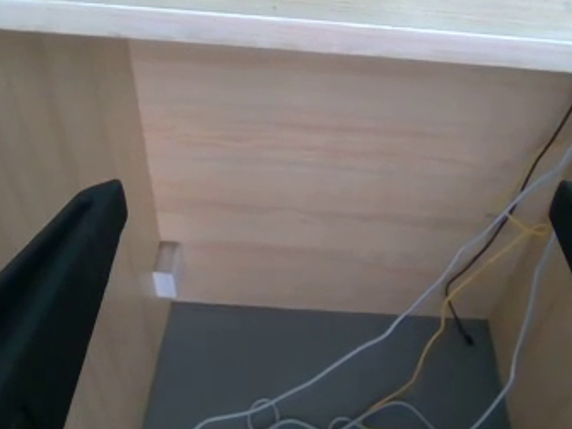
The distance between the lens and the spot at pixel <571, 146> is 0.892 m.
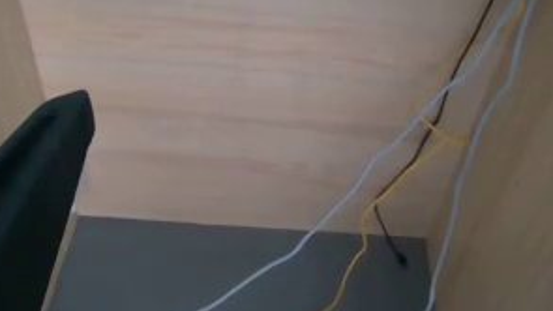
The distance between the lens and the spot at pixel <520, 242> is 0.867 m.
